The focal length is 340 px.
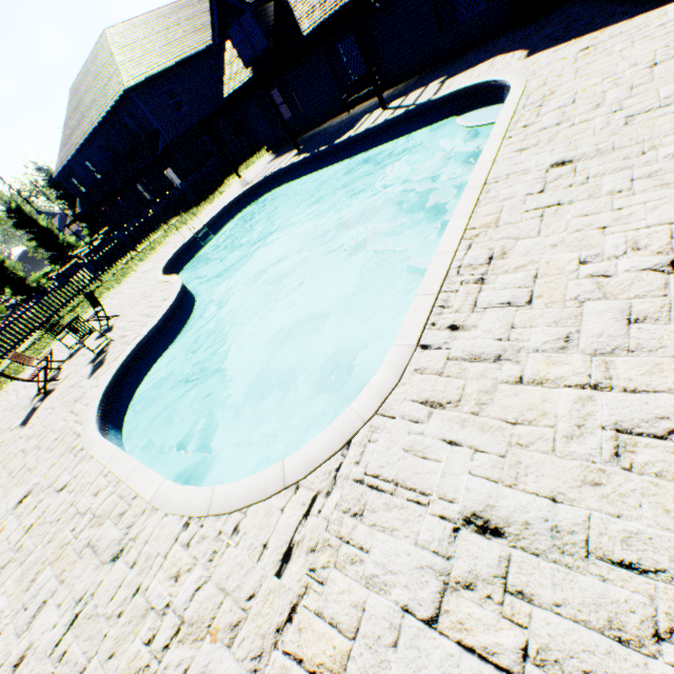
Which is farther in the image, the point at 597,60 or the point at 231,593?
the point at 597,60

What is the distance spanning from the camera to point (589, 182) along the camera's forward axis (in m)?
4.25

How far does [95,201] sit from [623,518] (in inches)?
1637

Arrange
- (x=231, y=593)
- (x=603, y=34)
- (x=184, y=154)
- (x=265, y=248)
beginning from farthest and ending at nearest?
(x=184, y=154)
(x=265, y=248)
(x=603, y=34)
(x=231, y=593)

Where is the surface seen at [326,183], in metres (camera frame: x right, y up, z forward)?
(-0.43, 6.66, 14.65)

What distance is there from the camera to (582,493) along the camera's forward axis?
2.19 metres

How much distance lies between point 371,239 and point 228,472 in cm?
815

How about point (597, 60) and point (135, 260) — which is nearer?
point (597, 60)

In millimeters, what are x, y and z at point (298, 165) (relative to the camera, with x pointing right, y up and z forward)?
(-1665, 7415, 14602)

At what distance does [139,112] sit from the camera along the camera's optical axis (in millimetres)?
23031

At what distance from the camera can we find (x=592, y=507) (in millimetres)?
2117

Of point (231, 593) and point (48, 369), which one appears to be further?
point (48, 369)

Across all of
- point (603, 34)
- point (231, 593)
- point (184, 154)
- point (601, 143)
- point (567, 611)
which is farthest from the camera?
point (184, 154)

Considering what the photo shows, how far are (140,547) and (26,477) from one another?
14.8 ft

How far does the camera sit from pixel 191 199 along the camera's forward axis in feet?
72.4

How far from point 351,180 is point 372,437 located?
42.9 ft

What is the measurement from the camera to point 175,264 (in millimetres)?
13891

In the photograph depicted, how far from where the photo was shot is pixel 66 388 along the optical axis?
8.84 metres

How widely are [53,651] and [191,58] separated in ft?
107

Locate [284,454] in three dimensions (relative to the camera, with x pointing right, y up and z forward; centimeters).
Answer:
(-109, -245, 703)

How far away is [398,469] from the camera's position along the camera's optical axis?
114 inches

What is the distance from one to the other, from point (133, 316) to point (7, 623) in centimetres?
803

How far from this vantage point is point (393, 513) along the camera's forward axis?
2678mm
